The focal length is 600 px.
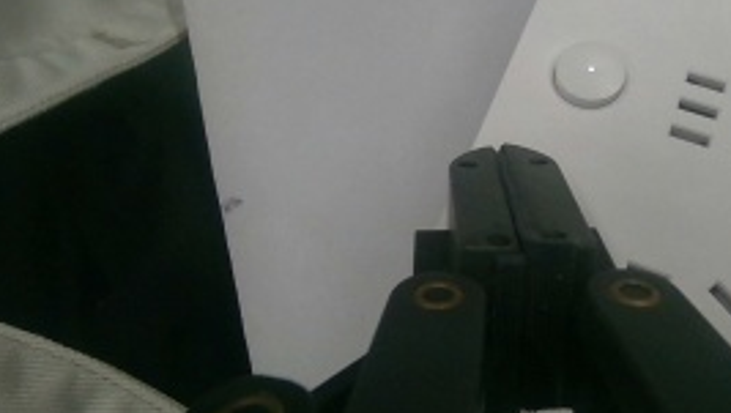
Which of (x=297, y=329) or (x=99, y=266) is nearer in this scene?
(x=297, y=329)

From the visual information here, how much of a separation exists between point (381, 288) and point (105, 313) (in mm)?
88

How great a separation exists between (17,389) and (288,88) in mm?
101

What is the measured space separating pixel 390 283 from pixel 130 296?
0.09m

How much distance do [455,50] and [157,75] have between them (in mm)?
109

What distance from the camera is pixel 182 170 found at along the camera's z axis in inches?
7.78

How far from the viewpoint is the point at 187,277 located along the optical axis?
0.18 meters

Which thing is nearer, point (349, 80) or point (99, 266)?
point (349, 80)

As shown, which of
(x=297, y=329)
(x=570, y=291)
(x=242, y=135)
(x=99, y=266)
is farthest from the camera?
(x=99, y=266)

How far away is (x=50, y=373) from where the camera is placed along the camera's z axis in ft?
0.53

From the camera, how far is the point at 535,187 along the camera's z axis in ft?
0.28

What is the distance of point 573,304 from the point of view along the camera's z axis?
0.240ft

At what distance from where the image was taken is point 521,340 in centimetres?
7.6

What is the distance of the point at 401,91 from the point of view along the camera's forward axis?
0.16m

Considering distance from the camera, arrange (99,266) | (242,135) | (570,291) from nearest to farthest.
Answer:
1. (570,291)
2. (242,135)
3. (99,266)

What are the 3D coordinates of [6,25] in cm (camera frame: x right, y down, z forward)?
(-12.5, -6.4, 21.9)

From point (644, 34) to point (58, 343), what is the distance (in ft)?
0.53

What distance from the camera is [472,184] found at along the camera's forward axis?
88mm

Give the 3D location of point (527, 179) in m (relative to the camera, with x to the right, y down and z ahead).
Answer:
(0.024, -0.004, 0.086)

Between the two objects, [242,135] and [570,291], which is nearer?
[570,291]

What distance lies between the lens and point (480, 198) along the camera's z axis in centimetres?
8.5

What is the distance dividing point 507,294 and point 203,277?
0.13m

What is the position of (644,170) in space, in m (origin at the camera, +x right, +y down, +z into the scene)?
(0.054, -0.007, 0.109)
